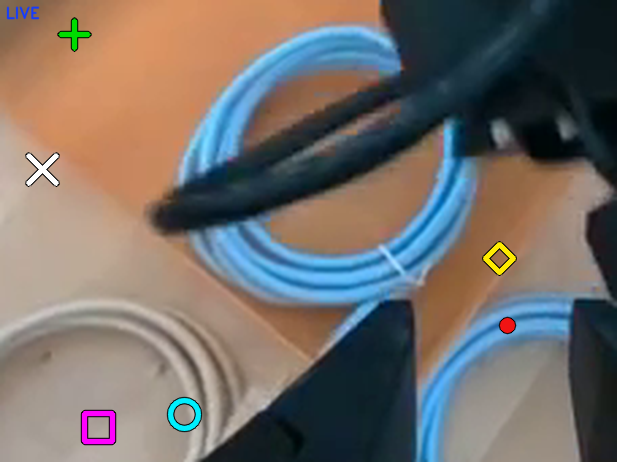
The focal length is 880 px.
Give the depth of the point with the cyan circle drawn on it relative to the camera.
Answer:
Roughly 39.1 cm.
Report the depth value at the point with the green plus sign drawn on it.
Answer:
Roughly 45.1 cm.
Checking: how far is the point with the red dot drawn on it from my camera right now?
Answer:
Roughly 38.6 cm.
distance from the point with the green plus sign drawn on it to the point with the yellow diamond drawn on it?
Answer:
Roughly 24.0 cm.
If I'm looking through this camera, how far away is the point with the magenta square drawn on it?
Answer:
Roughly 39.2 cm.
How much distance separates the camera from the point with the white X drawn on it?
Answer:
Roughly 43.2 cm.
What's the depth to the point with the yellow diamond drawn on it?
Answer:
Roughly 40.7 cm.
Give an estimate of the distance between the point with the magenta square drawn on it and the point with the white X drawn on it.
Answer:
Roughly 12.7 cm.
